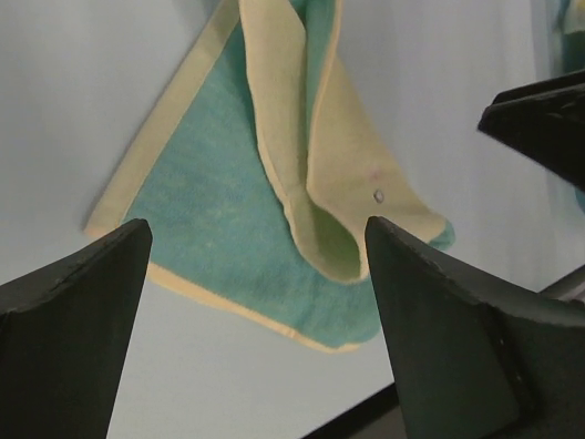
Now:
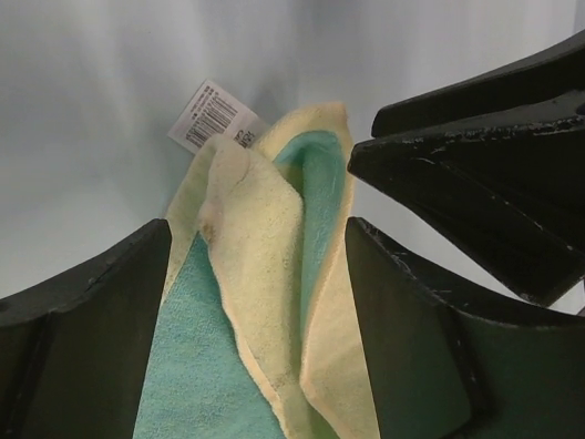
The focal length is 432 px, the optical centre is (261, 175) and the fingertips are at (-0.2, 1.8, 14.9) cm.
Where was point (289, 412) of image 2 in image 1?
[297, 217]
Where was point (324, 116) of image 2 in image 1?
out of view
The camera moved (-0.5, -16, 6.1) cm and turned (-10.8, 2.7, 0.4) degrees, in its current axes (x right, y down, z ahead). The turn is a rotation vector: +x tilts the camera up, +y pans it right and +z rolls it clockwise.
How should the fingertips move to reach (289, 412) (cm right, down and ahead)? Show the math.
In image 1: (297, 217)
Lens distortion: small
With the camera's turn undone = (297, 217) rotated by (10.8, -2.7, -0.4) degrees = (277, 135)
Disparity in y = 135 - 412 = -277 px
Pixels from centre = 135 - 175 = -40 px
Depth = (focal length · move down - pixels from centre · move ahead) / disparity = (432 · (-16) - (-40) · 6.1) / (-277) = (-6912 - (-244)) / (-277) = -6668 / (-277) = 24.1 cm
Right of the camera ≈ 1.6 cm
Down from the camera ≈ 13.4 cm
From the fingertips = (right, down, depth) - fingertips = (1.6, 13.4, 24.1) - (-0.2, 1.8, 14.9) = (1.8, 11.6, 9.2) cm
Is that point where the fingertips would close? no
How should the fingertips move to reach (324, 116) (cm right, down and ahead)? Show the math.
In image 1: out of view, so can't triangulate
Estimated depth ≈ 18.3 cm
Right of the camera = (x - centre x) · depth / focal length = (324 - 261) · 18.3 / 432 = 2.7 cm
Down from the camera = (y - centre y) · depth / focal length = (116 - 175) · 18.3 / 432 = -2.5 cm
From the fingertips = (right, down, depth) - fingertips = (2.7, -2.5, 18.3) - (-0.2, 1.8, 14.9) = (2.9, -4.3, 3.4) cm
Is that point where the fingertips would close? no
